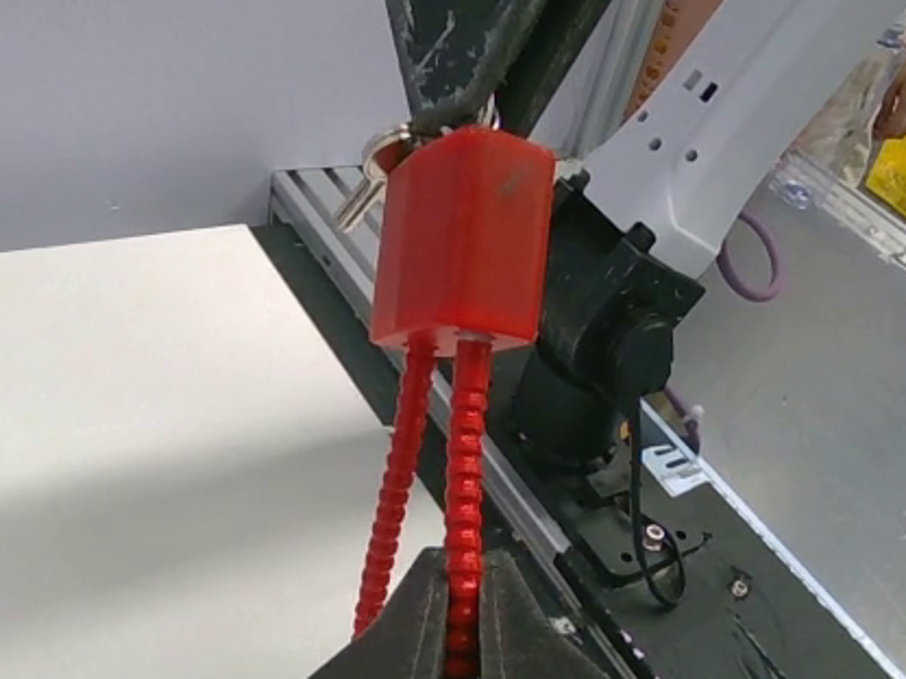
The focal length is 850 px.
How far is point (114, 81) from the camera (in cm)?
54.1
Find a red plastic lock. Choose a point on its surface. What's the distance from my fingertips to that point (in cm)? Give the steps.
Where the fingertips would meet: at (460, 564), depth ~ 14.9 cm
Red plastic lock: at (464, 238), depth ~ 12.4 cm
Ahead = object depth - fingertip depth = 12.4 - 14.9 = -2.5 cm
Right of the fingertips ~ 0.1 cm
Down from the fingertips ~ -5.1 cm
Total distance = sqrt(ahead**2 + right**2 + down**2) = sqrt((-2.5)**2 + 0.1**2 + (-5.1)**2) = 5.7 cm
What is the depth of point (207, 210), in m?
0.639
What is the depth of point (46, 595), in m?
0.363
